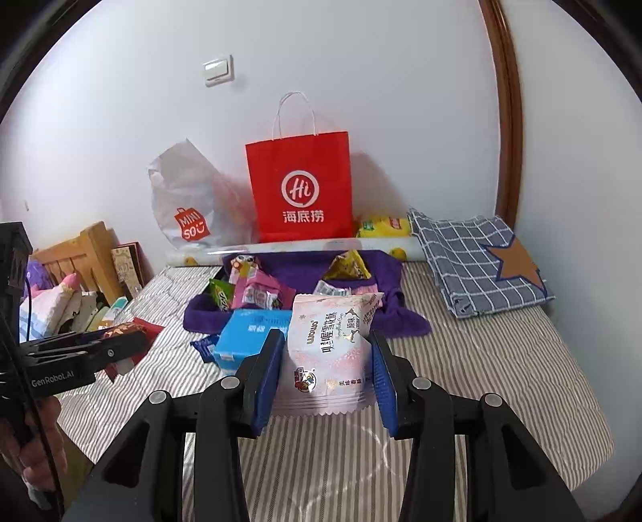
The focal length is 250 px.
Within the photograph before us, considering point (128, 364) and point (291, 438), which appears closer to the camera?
point (128, 364)

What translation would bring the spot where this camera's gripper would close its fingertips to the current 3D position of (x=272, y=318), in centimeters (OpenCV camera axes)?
(-6.9, 1.9, 17.5)

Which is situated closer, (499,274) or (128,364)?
(128,364)

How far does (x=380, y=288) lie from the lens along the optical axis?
406 mm

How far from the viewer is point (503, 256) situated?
437 mm

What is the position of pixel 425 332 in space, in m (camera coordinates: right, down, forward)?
(0.146, 0.086, 0.337)

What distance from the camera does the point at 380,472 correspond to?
0.592 ft

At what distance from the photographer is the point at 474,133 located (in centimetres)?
50.8

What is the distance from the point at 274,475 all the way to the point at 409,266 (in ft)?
1.484

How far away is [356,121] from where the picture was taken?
535mm

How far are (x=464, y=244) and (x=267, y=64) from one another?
0.660m

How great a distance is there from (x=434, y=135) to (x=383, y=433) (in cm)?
65.7

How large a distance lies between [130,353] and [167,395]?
0.399ft

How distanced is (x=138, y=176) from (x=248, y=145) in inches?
19.89

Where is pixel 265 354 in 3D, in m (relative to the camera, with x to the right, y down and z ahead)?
(-0.025, 0.033, 0.094)

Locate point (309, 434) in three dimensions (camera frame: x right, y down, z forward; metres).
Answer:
(-0.017, 0.171, 0.225)

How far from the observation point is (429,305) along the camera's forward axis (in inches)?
15.47

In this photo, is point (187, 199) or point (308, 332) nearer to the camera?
point (308, 332)

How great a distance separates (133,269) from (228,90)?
0.720m

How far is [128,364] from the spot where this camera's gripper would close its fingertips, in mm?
154

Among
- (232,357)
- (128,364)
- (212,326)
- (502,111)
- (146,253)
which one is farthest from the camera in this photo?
(146,253)

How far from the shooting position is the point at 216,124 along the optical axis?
1.791 feet

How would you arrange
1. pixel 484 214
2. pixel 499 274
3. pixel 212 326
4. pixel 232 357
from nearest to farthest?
1. pixel 232 357
2. pixel 212 326
3. pixel 499 274
4. pixel 484 214

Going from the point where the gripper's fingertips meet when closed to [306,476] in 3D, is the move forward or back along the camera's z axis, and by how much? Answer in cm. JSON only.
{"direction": "forward", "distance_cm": 5.3}

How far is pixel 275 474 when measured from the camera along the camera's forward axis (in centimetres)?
18.4

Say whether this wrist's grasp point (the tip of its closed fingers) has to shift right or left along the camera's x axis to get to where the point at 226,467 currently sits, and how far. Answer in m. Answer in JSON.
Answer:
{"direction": "left", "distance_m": 0.024}

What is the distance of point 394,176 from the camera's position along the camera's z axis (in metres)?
0.602
